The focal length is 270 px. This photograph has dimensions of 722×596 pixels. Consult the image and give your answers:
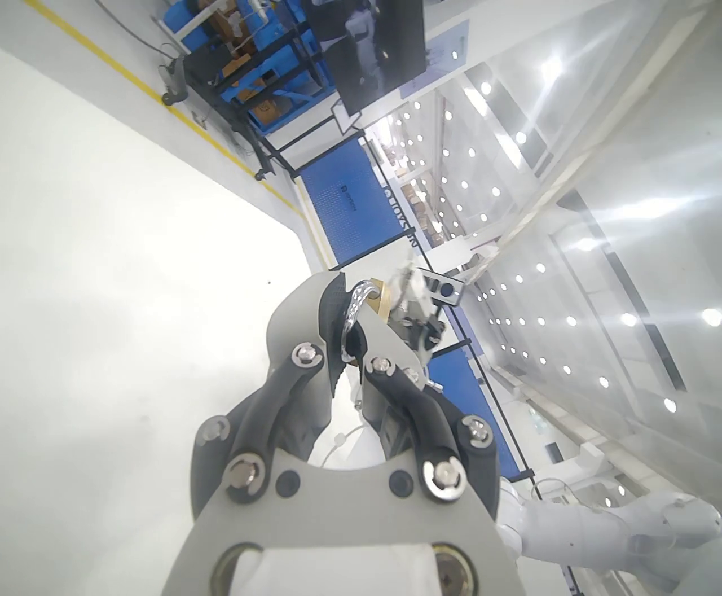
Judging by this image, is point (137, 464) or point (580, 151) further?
point (580, 151)

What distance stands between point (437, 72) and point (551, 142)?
2.845 metres

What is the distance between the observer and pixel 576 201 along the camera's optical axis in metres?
4.451

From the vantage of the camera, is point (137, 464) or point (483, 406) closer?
point (137, 464)

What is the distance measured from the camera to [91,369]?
8.33 inches

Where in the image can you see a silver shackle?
(356, 305)

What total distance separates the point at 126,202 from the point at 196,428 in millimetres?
272

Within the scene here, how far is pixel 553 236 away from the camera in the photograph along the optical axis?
5106mm

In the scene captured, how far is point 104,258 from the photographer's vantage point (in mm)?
258

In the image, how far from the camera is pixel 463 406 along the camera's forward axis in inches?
115.99

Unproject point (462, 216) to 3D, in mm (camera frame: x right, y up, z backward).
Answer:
(2962, 2126, -7040)

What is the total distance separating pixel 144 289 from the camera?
0.287 meters

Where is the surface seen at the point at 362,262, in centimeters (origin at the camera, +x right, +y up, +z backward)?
(15.6, 44.2, -345.5)

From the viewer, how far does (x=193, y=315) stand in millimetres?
337

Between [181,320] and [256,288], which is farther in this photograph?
[256,288]

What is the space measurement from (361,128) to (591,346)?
227.98 inches

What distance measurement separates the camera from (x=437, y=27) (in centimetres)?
255.8

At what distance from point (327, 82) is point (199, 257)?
260.4 centimetres
